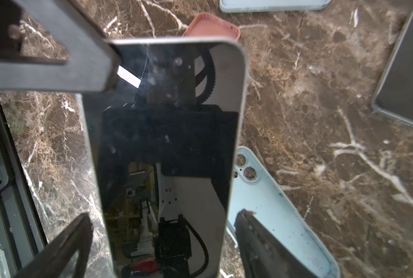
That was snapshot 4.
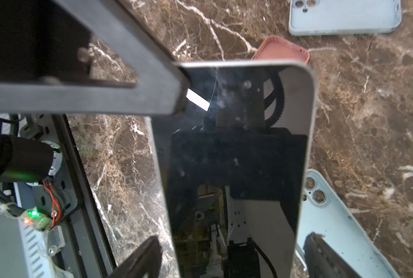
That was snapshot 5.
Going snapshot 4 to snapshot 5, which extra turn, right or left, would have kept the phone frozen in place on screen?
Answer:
right
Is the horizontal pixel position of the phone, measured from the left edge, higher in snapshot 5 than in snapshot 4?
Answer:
yes
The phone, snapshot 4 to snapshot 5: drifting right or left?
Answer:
right
